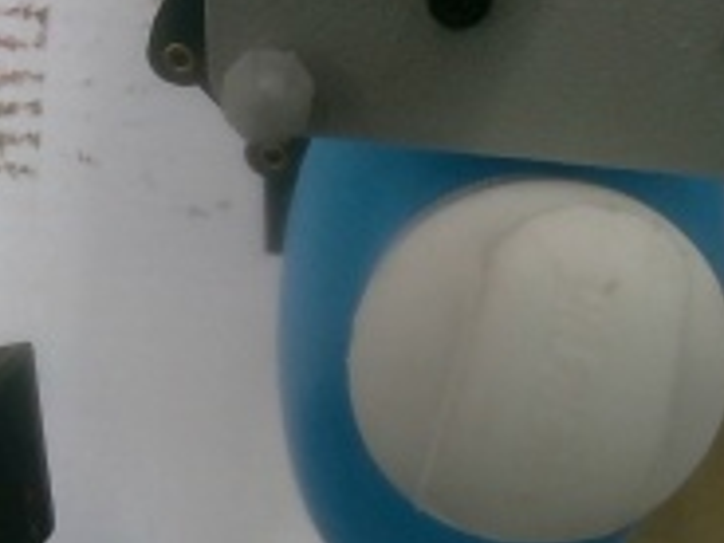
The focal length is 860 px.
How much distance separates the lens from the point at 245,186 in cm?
31.6

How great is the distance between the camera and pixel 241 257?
0.320 m

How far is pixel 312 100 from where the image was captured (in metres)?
0.097

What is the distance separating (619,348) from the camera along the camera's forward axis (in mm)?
95

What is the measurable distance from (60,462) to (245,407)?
0.078 metres

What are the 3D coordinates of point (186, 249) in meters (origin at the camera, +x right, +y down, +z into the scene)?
(-0.066, -0.008, 0.319)

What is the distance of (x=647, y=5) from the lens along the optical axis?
91mm

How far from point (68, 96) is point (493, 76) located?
250mm

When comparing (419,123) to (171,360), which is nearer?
(419,123)

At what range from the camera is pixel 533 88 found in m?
0.096

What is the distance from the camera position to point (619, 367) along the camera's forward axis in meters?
0.094

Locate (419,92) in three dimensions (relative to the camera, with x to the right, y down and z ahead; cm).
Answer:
(0.6, -2.0, 9.7)

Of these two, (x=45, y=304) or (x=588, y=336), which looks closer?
(x=588, y=336)

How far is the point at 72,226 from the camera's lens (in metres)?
0.317

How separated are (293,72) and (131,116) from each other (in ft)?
0.768

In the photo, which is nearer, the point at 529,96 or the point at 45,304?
the point at 529,96

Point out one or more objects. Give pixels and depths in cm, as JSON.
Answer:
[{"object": "grey three-cornered plate", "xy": [631, 5], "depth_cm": 9.1}]

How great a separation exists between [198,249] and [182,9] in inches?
7.61
